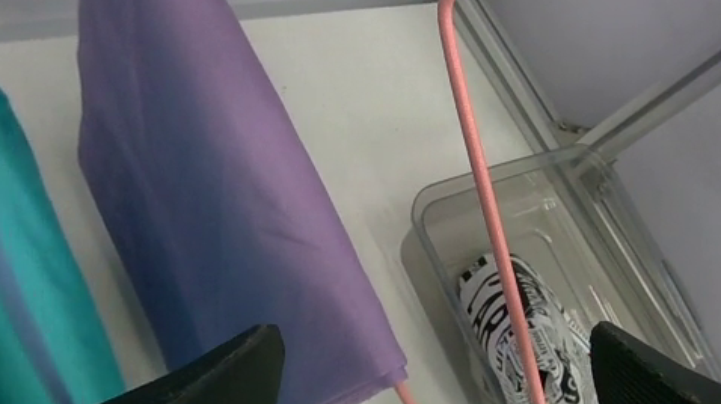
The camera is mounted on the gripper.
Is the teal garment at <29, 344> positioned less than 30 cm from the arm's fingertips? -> yep
